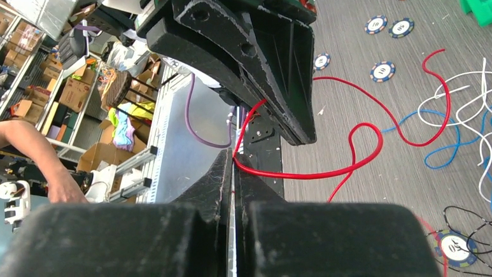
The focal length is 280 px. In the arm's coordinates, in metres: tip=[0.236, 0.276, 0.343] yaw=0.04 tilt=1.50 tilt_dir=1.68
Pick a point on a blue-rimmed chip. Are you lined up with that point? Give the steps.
Blue-rimmed chip: at (452, 248)
Spot straight below the gripper: (404, 244)
Error right in the picture ≈ 0.050 m
Error up in the picture ≈ -0.010 m
Picture right, in the arm's axes = (cos(yaw), sin(yaw)) = (cos(0.04), sin(0.04)) = (0.999, 0.040)
Picture up, in the arm's axes = (-sin(yaw), cos(yaw)) = (-0.040, 0.999)
Move = error right · picture right + error up · picture up = 0.050 · (0.999, 0.040) + (-0.010) · (-0.040, 0.999) = (0.050, -0.008) m
Goal = tip + move = (0.236, 0.276) + (0.050, -0.008) = (0.286, 0.268) m
Length of the move = √(0.050² + (-0.008)²) = 0.051 m
Lined up (within 0.02 m)? 0.051 ≥ 0.02, so no
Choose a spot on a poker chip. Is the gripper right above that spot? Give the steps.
Poker chip: at (382, 71)
Spot straight below the gripper: (404, 244)
Error right in the picture ≈ 0.049 m, ignoring height (the point only appears left of the landing spot because of the viewpoint)
Error up in the picture ≈ 0.271 m
Picture right, in the arm's axes = (cos(yaw), sin(yaw)) = (cos(0.04), sin(0.04)) = (0.999, 0.040)
Picture up, in the arm's axes = (-sin(yaw), cos(yaw)) = (-0.040, 0.999)
Move = error right · picture right + error up · picture up = 0.049 · (0.999, 0.040) + 0.271 · (-0.040, 0.999) = (0.038, 0.273) m
Goal = tip + move = (0.236, 0.276) + (0.038, 0.273) = (0.274, 0.549) m
Length of the move = √(0.038² + 0.273²) = 0.276 m
Lined up (within 0.02 m)? 0.276 ≥ 0.02, so no
